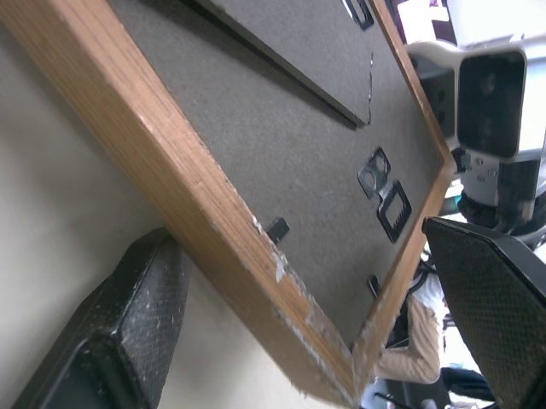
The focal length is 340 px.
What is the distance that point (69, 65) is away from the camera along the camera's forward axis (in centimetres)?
6.1

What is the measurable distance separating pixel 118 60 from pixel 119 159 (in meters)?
0.019

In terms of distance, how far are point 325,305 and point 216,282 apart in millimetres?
33

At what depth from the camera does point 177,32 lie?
7.6 cm

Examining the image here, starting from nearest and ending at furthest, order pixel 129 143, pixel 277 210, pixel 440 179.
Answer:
pixel 129 143, pixel 277 210, pixel 440 179

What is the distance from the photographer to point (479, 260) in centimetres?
7.5

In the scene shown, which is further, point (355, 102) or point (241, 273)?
point (355, 102)

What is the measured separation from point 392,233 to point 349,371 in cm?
6.3

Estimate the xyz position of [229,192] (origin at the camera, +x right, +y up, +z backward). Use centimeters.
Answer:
(-1.0, 0.3, -7.5)

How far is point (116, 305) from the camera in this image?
2.40 inches

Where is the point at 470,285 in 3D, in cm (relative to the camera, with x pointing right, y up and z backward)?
(4.7, -1.9, -7.9)

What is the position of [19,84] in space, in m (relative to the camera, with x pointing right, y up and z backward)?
(-0.056, 0.027, -0.074)

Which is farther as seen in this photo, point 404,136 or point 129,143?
point 404,136

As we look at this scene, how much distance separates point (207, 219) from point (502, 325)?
0.063 metres

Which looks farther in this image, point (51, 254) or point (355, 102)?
point (355, 102)

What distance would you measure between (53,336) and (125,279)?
0.023 metres

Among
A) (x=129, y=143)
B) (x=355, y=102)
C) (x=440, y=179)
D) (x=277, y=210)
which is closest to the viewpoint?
(x=129, y=143)

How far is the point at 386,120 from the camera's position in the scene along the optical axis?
0.143m

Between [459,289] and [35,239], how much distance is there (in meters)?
0.100

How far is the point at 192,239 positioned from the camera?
0.072m

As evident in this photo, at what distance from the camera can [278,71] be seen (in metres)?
0.099

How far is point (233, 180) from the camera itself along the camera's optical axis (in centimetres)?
8.1

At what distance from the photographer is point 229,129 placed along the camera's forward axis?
3.24 inches
